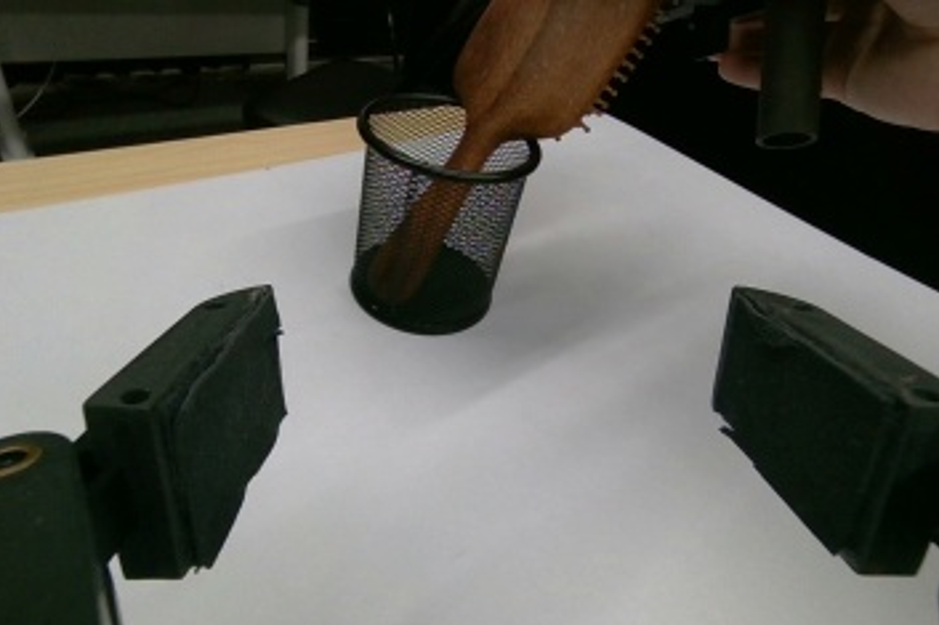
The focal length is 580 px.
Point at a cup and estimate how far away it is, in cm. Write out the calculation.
Location: (426, 272)
Edges: (385, 324), (460, 108)
Size in the image = sqrt((460 - 385)^2 + (324 - 108)^2) = 229 px
Actual size: about 12.5 cm
Depth = focal length * actual size / size in the image = 580 * 12.5 / 229 = 31.7 cm
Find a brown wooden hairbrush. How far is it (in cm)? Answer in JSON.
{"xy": [546, 51], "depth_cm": 28.2}
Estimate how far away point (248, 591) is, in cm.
19.9
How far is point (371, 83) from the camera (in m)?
1.153
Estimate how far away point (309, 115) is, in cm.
100.2
